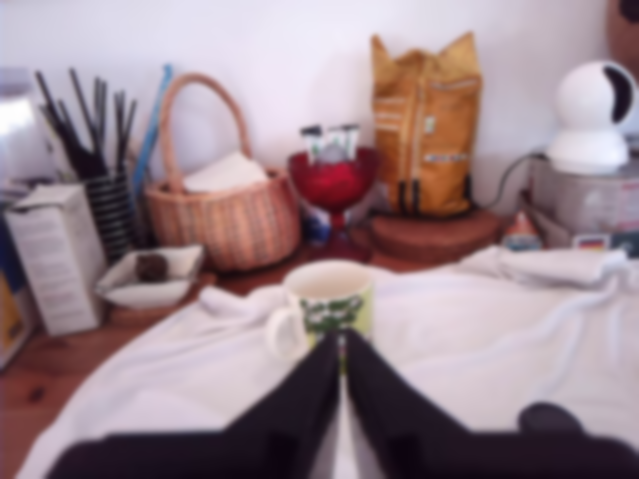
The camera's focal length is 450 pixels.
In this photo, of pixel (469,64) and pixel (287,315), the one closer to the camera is pixel (287,315).
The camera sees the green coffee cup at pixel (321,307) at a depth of 14.6 inches.
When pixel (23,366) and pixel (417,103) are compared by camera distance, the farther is pixel (417,103).
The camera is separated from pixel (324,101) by 27.7 inches.
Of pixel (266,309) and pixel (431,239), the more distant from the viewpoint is pixel (431,239).
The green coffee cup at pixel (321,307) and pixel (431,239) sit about 11.3 inches from each other.
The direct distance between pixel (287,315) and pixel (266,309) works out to 4.0 inches.
